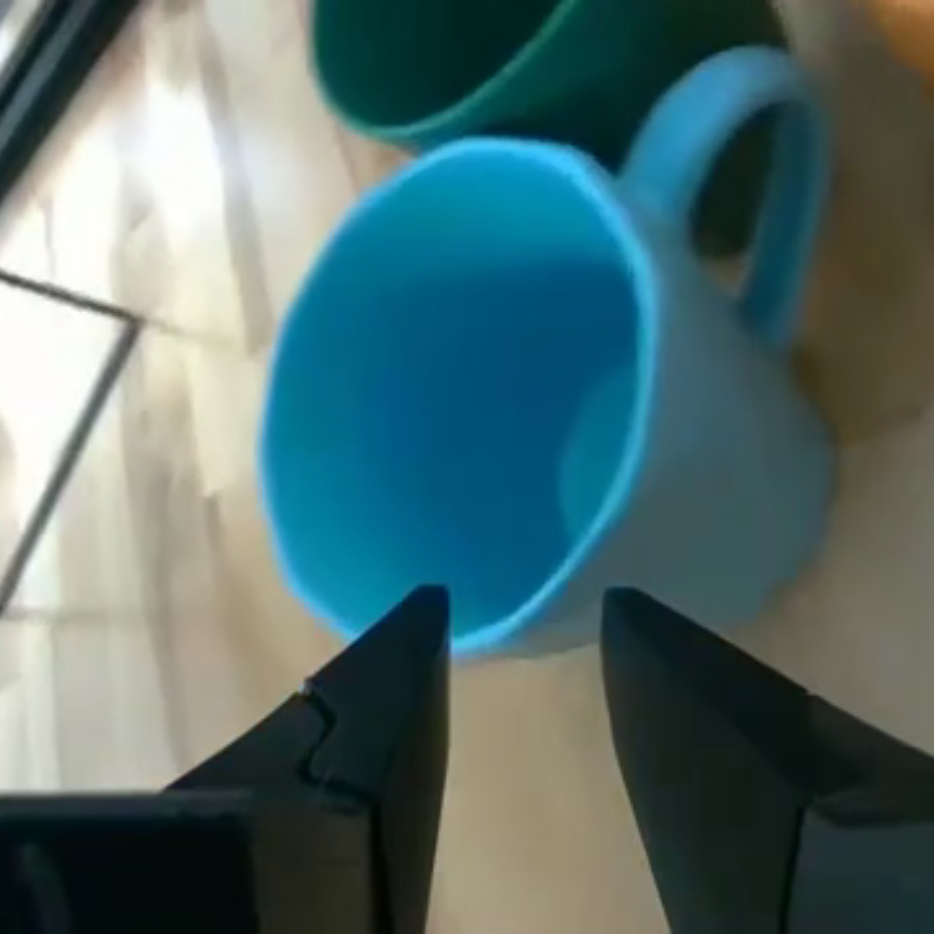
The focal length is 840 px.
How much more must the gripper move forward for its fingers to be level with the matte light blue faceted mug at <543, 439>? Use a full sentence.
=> Depth-wise, along the approach, the matte light blue faceted mug at <543, 439> lies in front of the fingers by 9.7 cm.
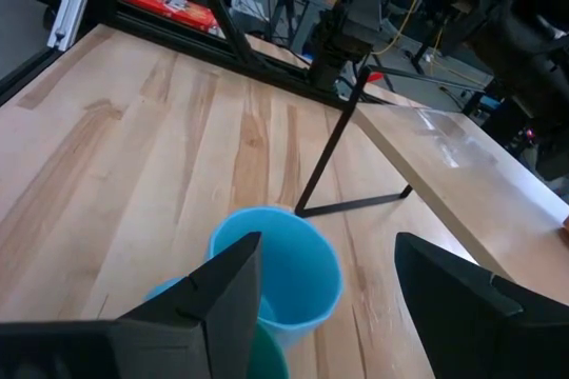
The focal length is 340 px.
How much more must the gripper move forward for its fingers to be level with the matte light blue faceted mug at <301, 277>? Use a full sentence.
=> Depth-wise, along the approach, the matte light blue faceted mug at <301, 277> lies in front of the fingers by 11.4 cm.
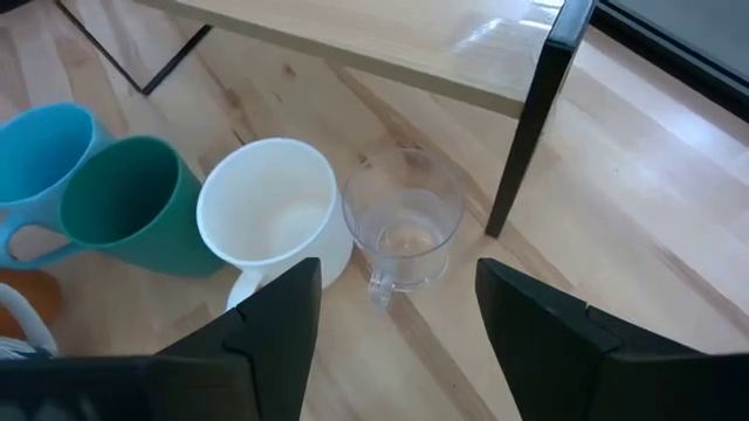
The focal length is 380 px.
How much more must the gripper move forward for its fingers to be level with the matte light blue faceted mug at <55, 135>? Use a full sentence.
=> Depth-wise, along the approach, the matte light blue faceted mug at <55, 135> lies in front of the fingers by 19.0 cm.
